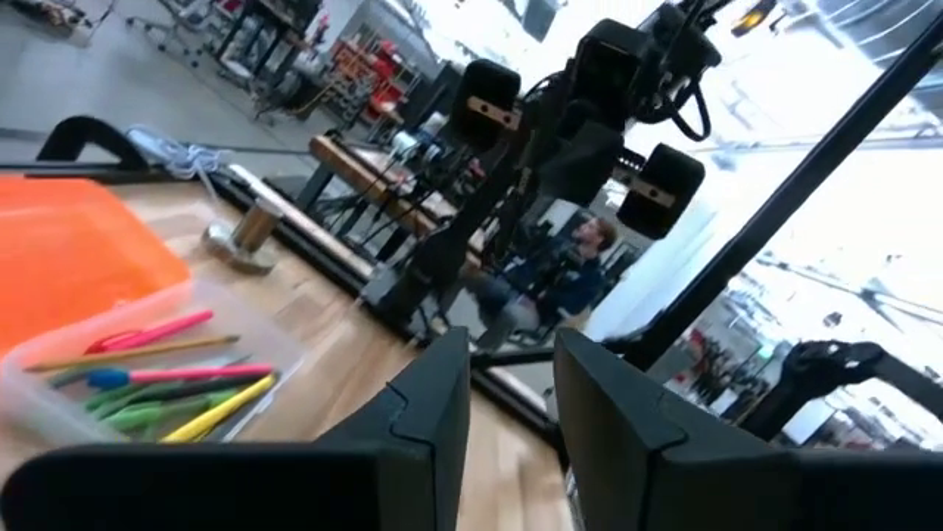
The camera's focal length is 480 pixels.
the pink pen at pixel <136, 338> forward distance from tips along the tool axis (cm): 24
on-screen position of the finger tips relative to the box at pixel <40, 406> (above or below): above
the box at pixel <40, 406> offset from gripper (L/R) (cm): left by 26
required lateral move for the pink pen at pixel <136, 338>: left
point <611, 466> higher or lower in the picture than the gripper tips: lower
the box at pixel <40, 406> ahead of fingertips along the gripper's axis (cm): 13
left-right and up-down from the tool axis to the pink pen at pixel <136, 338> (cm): left by 28, down by 13
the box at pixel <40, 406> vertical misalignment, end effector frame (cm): down by 11
